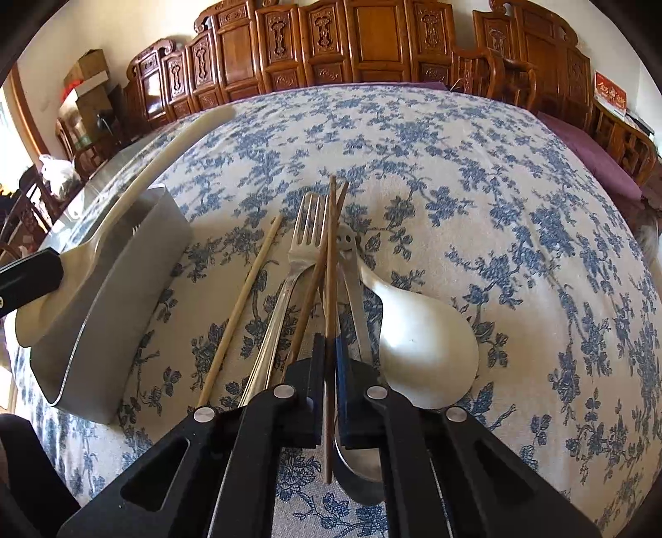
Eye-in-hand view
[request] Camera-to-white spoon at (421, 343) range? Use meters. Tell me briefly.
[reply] That's 0.111m.
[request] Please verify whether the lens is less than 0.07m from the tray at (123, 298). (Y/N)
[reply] N.
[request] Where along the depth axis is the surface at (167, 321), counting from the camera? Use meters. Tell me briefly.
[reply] The depth is 0.164m.
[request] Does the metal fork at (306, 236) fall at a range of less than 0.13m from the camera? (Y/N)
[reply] N.
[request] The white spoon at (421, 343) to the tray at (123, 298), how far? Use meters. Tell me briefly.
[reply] That's roughly 0.193m.
